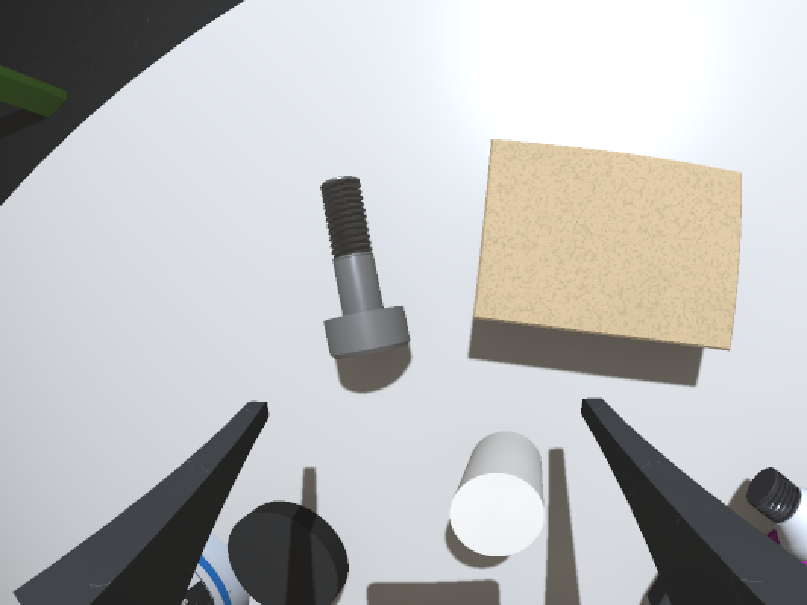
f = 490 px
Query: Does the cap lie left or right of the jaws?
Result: The answer is left.
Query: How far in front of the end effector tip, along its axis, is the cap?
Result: That'd be 3.1 centimetres.
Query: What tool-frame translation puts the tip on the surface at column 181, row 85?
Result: To get to the surface at column 181, row 85: 12.8 centimetres left, 12.0 centimetres up and 11.7 centimetres forward.
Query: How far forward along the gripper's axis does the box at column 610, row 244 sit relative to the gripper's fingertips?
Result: 2.6 centimetres in the pointing direction.
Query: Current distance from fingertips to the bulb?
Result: About 14.8 centimetres from the bulb.
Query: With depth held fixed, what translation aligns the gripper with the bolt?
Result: Correction is 2.4 centimetres left and 2.8 centimetres up.
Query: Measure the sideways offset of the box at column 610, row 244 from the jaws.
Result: Roughly 6.0 centimetres right.
